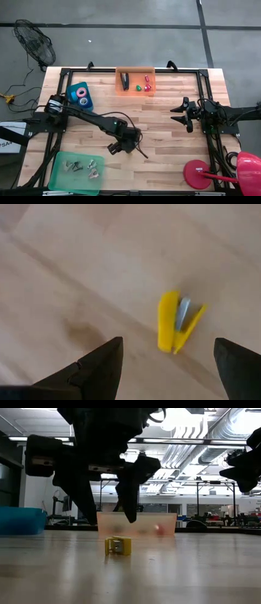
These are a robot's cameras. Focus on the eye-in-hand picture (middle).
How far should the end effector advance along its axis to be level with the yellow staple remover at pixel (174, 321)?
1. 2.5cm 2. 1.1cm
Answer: 1
